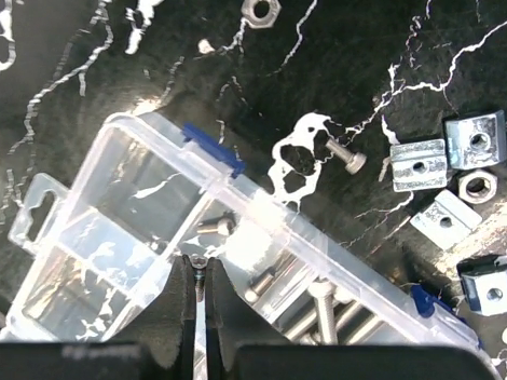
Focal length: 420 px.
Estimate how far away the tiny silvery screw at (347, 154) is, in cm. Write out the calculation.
Physical size ≈ 1.8 cm
Edges: (331, 138), (361, 168)
Size in the image = √((361 - 331)² + (168 - 138)²) = 42 px
Depth = focal length · physical size / size in the image = 420 · 1.8 / 42 = 18.0 cm
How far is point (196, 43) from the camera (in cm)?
17.9
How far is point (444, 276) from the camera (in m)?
0.185
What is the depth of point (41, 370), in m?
0.033
